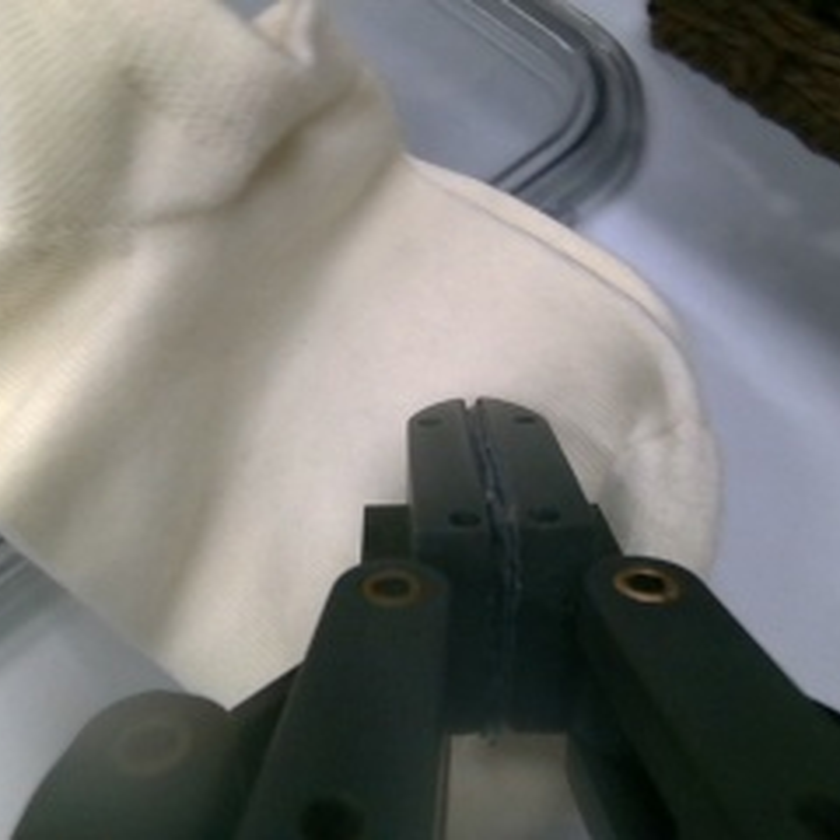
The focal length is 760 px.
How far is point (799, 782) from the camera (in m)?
0.045
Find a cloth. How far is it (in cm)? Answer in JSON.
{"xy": [134, 309], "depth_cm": 8.2}
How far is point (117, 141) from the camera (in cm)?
8.7
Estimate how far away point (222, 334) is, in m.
0.091
